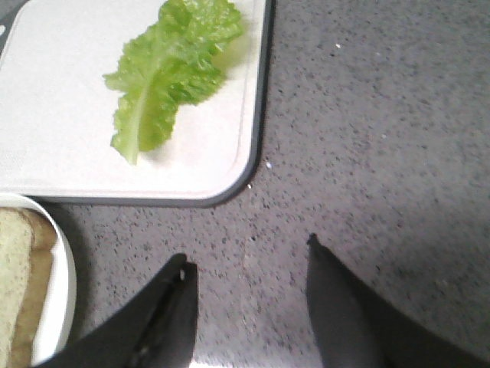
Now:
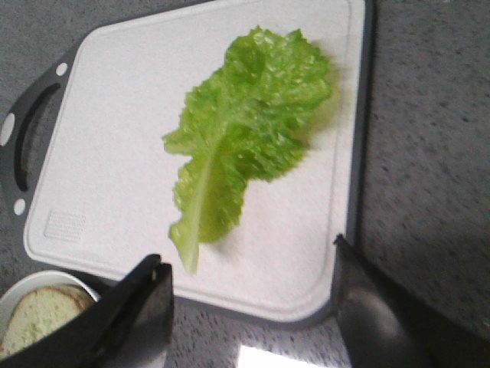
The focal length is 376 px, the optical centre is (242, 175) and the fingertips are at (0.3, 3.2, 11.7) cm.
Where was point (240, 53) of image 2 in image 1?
[172, 9]
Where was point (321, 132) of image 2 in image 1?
[235, 67]
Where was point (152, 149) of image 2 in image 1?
[92, 90]
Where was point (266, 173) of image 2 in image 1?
[193, 99]
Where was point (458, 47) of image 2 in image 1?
[330, 9]
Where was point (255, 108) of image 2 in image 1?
[184, 44]
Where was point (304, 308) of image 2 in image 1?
[222, 186]
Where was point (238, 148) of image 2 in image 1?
[170, 81]
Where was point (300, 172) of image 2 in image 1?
[219, 96]
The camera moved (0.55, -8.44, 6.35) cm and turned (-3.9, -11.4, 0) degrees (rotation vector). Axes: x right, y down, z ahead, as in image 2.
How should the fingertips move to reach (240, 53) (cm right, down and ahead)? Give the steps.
Match in image 1: (172, 9)
Lens distortion: small
With the camera's turn undone = (172, 9) rotated by (3.9, 11.4, 0) degrees = (247, -19)
Shift in y = -19 - 53 = -72 px
Pixels from centre = -19 - 175 = -194 px
Depth = (focal length * move down - pixels from centre * move ahead) / shift = (376 * (-8.44) - (-194) * 6.35) / (-72) = (-3173.44 - (-1231.9)) / (-72) = -1941.54 / (-72) = 27.0 cm
Right of the camera = (x - centre x) * depth / focal length = (240 - 242) * 27.0 / 376 = -0.1 cm
Down from the camera = (y - centre y) * depth / focal length = (53 - 175) * 27.0 / 376 = -8.8 cm
From the fingertips = (right, down, depth) - fingertips = (-0.1, -8.8, 27.0) - (0.3, 3.2, 11.7) = (-0.4, -12.0, 15.3) cm
Between the fingers? no
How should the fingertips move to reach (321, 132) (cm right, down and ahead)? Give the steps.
Match in image 1: (235, 67)
Lens distortion: small
With the camera's turn undone = (235, 67) rotated by (3.9, 11.4, 0) degrees = (311, 37)
Shift in y = 37 - 132 = -95 px
Pixels from centre = 37 - 175 = -138 px
Depth = (focal length * move down - pixels from centre * move ahead) / shift = (376 * (-8.44) - (-138) * 6.35) / (-95) = (-3173.44 - (-876.3)) / (-95) = -2297.14 / (-95) = 24.2 cm
Right of the camera = (x - centre x) * depth / focal length = (321 - 242) * 24.2 / 376 = 5.1 cm
Down from the camera = (y - centre y) * depth / focal length = (132 - 175) * 24.2 / 376 = -2.8 cm
From the fingertips = (right, down, depth) - fingertips = (5.1, -2.8, 24.2) - (0.3, 3.2, 11.7) = (4.8, -6.0, 12.5) cm
Between the fingers? no
